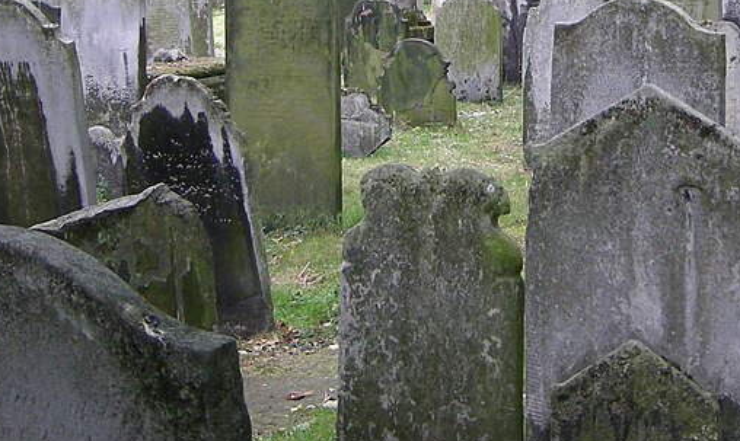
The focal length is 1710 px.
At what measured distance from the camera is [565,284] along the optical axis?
5370 millimetres

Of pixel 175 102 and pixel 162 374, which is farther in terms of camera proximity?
pixel 175 102

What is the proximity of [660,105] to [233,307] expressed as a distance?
366 cm

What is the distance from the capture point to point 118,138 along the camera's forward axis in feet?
32.6

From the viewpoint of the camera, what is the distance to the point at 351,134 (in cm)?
1322

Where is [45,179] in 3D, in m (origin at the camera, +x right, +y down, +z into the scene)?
(-1.57, -0.20, 8.33)

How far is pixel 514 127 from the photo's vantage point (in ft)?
46.9

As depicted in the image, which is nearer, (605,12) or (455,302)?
(455,302)

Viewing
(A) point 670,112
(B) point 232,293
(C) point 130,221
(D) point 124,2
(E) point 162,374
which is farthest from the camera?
(D) point 124,2

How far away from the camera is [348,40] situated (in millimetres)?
15139

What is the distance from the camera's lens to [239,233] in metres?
8.45

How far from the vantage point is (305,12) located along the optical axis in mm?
10275

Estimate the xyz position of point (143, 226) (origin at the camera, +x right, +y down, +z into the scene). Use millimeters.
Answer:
(-870, 22, 6608)

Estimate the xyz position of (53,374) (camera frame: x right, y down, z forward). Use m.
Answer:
(-0.62, 0.30, 3.37)

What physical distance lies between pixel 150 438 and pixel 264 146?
7.34 meters

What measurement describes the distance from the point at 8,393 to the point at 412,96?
36.2ft

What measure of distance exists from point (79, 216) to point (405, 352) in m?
1.45

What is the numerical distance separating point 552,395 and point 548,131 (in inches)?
250

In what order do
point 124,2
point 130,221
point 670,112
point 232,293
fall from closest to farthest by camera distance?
point 670,112
point 130,221
point 232,293
point 124,2

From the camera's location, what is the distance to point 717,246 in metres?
5.18

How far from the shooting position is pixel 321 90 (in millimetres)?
10447

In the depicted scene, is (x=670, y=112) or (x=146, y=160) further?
(x=146, y=160)

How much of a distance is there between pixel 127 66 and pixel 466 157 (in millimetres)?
2665
